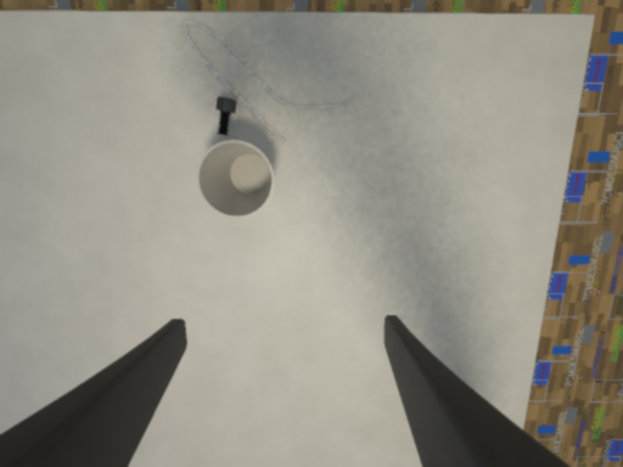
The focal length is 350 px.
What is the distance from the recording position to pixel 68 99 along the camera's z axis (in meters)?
0.465

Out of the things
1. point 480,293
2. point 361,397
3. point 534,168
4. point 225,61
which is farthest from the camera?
point 361,397

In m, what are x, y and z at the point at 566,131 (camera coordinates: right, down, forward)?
(0.343, -0.137, 0.475)

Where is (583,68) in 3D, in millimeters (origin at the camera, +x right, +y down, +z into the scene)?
(351, -213, 456)

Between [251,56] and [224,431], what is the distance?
57.5 centimetres

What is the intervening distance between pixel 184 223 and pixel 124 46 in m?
0.236

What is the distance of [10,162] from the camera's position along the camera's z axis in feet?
1.587

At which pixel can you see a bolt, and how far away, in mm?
(225, 111), 450 mm

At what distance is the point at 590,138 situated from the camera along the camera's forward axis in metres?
1.058

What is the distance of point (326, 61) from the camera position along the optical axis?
0.454 metres

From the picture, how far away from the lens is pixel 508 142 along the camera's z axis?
478 mm

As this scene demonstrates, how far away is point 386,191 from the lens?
49.3 centimetres

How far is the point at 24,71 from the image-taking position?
45.7 cm

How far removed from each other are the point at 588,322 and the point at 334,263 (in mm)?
1164

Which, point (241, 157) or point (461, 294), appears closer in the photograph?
point (241, 157)

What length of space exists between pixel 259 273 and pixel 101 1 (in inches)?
38.18

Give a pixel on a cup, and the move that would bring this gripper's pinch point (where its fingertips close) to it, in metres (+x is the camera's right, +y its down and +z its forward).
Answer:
(235, 179), offset (-0.095, -0.110, 0.355)

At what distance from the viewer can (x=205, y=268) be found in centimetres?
52.0

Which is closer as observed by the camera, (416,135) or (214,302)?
(416,135)
